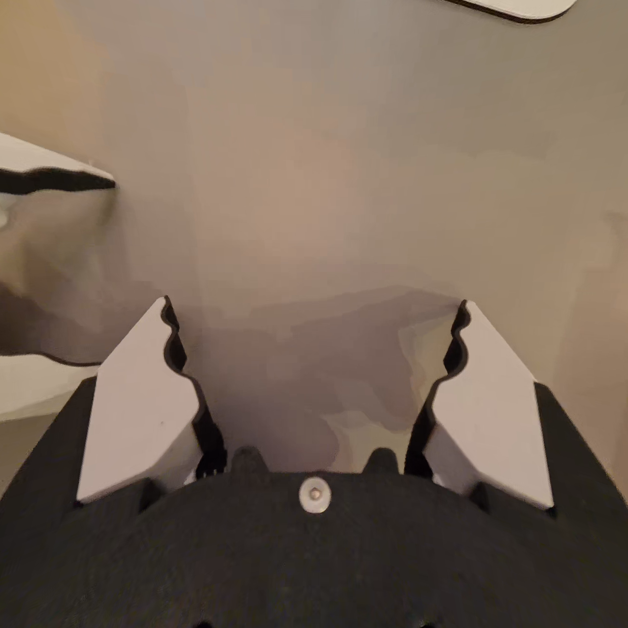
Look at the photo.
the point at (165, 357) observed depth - 9 centimetres
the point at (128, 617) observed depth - 4 centimetres
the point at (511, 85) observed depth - 16 centimetres
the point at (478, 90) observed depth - 16 centimetres
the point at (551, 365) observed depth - 13 centimetres
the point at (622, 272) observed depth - 14 centimetres
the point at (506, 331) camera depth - 14 centimetres
